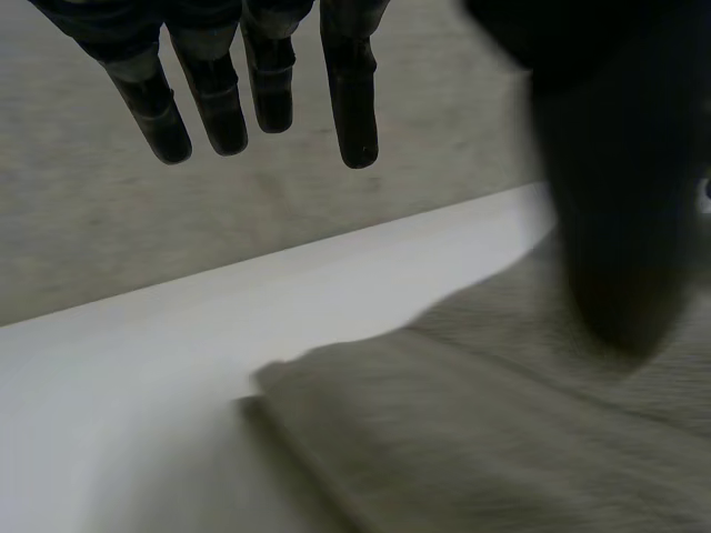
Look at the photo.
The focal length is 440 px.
- viewer distance to the spot at 143,435: 0.285 m
- the spot at 437,197 depth estimate: 0.819 m
- deeper object, the spot at 98,122 vs the spot at 179,461: the spot at 98,122
- distance the spot at 437,197 to the spot at 143,435: 0.656 m
- far object the spot at 310,72 vs the spot at 503,133: the spot at 503,133
